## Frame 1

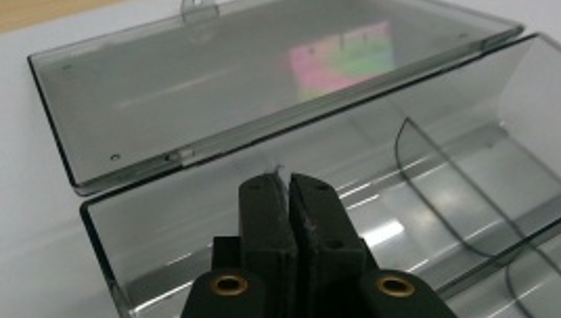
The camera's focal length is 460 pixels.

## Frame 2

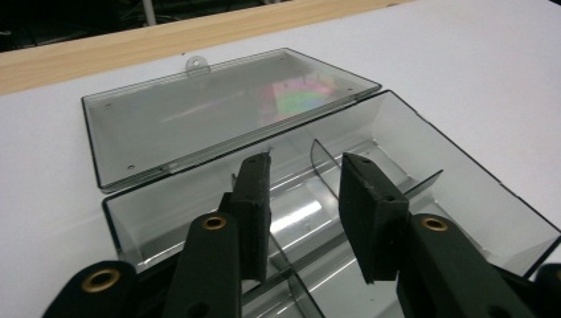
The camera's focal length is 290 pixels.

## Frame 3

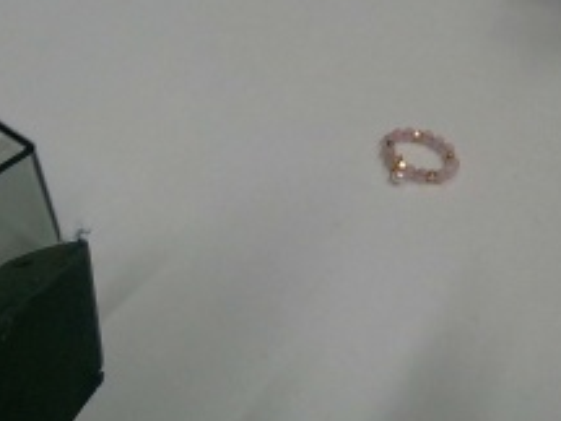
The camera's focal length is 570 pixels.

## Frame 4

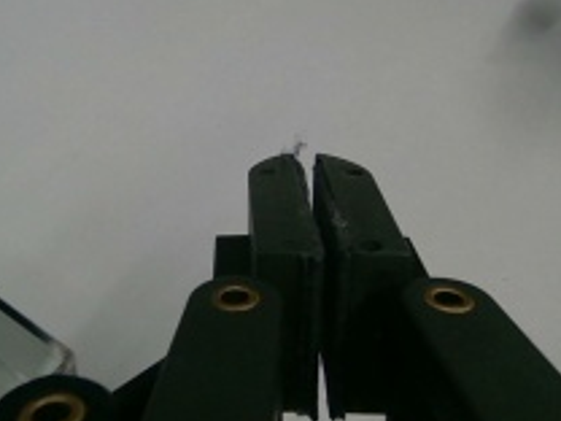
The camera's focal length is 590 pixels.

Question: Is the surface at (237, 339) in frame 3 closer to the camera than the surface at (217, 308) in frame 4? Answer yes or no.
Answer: no

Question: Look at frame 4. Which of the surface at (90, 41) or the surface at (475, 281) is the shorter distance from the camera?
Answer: the surface at (475, 281)

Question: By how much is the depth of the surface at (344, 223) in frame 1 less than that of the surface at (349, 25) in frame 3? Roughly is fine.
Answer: 7 inches

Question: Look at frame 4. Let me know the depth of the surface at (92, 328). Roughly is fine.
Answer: 7 inches

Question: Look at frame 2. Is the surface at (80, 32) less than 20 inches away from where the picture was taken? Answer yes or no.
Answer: no

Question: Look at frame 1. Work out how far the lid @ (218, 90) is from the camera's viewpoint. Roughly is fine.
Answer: 9 inches

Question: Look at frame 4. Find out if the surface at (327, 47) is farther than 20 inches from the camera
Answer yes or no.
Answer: no

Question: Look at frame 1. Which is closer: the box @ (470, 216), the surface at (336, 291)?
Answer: the surface at (336, 291)

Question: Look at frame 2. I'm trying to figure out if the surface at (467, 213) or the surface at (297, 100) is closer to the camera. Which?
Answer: the surface at (467, 213)

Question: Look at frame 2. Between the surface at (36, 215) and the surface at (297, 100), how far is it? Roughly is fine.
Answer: 7 inches

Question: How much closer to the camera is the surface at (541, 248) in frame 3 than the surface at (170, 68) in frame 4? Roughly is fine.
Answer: 3 inches

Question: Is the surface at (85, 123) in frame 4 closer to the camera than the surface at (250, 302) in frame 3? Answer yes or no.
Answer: no

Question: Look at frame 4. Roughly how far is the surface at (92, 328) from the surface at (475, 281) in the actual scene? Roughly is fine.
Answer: 5 inches

